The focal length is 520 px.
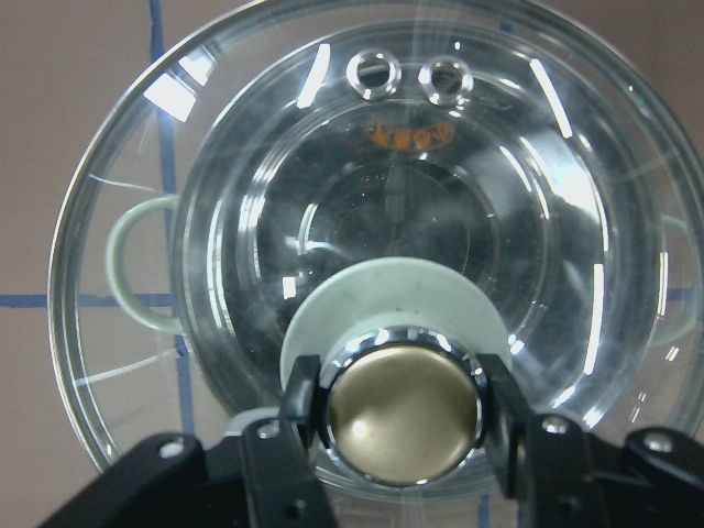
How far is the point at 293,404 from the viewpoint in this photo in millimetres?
124

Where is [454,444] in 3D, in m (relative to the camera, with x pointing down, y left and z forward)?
(0.047, -0.024, 0.131)

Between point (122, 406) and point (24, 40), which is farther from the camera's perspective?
point (122, 406)

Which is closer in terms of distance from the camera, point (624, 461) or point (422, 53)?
point (624, 461)

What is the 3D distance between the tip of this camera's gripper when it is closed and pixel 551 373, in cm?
10.0

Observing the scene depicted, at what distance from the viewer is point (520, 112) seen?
0.203m

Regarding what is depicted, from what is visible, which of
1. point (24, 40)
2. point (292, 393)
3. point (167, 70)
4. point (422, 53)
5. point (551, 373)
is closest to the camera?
point (292, 393)

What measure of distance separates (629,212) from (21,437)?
17.20 inches

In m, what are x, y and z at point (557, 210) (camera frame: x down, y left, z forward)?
(-0.022, -0.083, 0.218)

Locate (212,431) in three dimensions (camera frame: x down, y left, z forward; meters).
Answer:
(0.130, 0.113, 0.394)

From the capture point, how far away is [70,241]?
0.595 ft

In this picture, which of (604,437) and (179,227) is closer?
(179,227)

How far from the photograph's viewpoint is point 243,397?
0.227 m

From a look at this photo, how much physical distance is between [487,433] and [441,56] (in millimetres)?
137

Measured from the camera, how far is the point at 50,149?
35.3 centimetres

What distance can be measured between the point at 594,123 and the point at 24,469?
45.3 cm

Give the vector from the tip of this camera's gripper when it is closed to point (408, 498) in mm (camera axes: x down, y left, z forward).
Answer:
(68, -10, 73)

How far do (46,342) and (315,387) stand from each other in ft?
1.069

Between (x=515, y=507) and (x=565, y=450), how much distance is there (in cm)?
36.7

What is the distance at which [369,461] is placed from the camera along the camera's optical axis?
0.132 m

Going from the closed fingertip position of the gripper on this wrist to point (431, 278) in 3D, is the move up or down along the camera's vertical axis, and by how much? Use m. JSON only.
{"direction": "up", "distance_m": 0.034}

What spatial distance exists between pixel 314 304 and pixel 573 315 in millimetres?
129

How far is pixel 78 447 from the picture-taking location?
392 millimetres

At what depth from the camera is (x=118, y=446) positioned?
195 millimetres

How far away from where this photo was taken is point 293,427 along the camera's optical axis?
11.4cm

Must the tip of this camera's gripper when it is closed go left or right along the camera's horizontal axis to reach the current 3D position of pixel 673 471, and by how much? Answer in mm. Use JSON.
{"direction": "right", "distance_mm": 46}

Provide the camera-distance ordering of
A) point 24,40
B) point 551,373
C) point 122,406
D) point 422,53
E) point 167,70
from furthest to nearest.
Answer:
point 122,406 > point 24,40 > point 551,373 > point 422,53 > point 167,70
